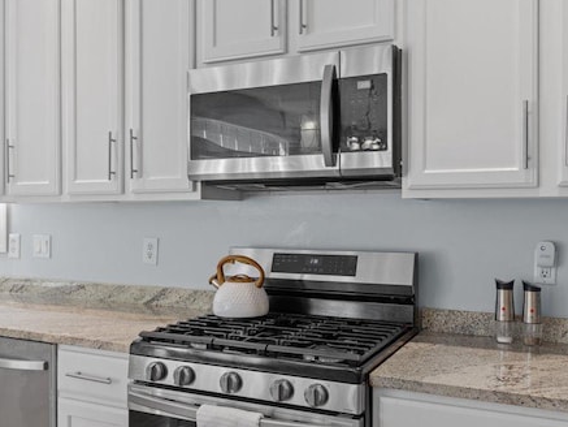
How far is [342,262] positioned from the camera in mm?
2307

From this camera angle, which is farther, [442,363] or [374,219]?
[374,219]

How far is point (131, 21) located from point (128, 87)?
26 cm

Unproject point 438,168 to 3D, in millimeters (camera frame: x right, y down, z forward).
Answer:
(468, -136, 1877)

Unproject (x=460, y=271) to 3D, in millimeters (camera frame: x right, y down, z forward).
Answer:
(618, 202, 2171)

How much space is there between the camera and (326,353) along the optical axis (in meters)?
1.71

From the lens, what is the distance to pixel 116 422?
2064mm

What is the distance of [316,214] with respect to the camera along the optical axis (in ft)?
7.97

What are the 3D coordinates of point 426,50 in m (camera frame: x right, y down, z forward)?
(0.44, -0.50, 1.89)

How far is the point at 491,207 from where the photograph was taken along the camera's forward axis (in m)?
2.13

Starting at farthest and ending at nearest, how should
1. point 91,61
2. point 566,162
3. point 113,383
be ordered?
1. point 91,61
2. point 113,383
3. point 566,162

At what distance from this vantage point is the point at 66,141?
102 inches

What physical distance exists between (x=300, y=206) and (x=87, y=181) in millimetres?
870

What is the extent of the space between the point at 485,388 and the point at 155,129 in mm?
1498

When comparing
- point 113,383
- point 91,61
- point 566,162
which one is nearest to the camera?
point 566,162

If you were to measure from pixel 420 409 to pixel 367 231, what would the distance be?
0.86 meters

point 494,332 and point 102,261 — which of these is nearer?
point 494,332

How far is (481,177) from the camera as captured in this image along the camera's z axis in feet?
5.95

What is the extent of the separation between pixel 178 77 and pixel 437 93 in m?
0.98

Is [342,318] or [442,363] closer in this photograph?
[442,363]

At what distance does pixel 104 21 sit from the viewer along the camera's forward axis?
249cm

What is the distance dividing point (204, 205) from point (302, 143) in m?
0.80

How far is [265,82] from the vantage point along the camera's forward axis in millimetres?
2091
